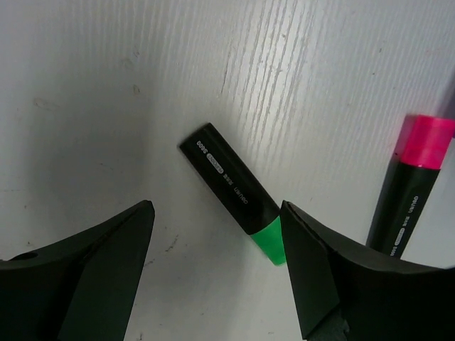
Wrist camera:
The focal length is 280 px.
the green highlighter near [228, 177] ahead of fingertips along the approach axis: 2.5 cm
Euclidean distance to the pink highlighter near [417, 170] from fingertips: 13.5 cm
the green highlighter near [228, 177] lateral offset from the fingertips: right: 0.7 cm
